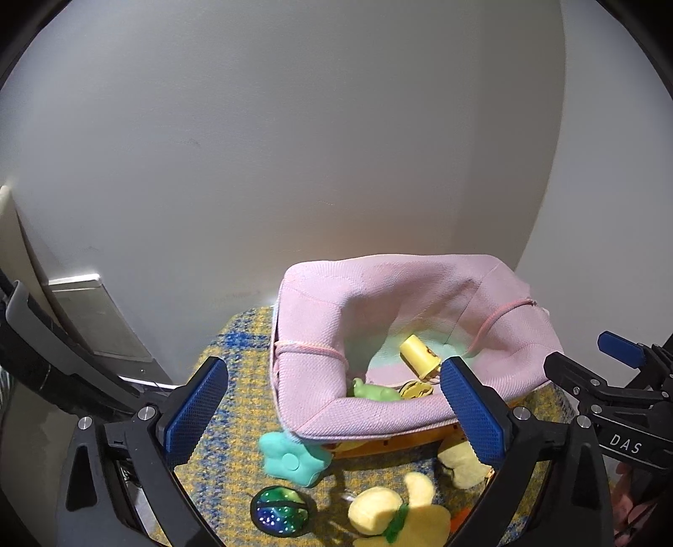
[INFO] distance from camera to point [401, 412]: 7 in
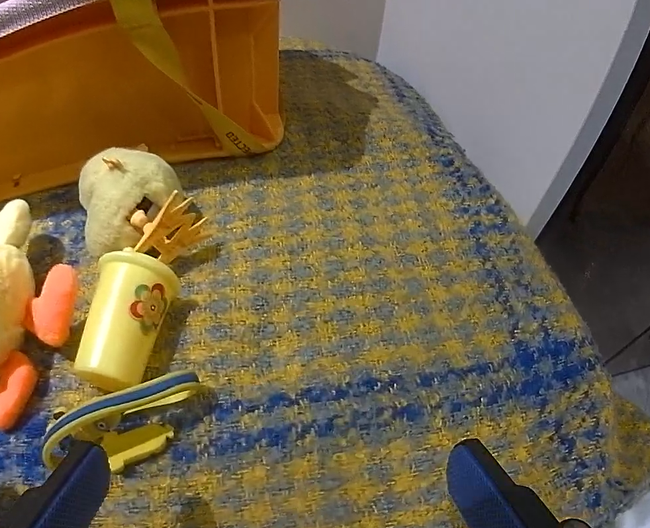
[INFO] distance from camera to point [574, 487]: 6 in
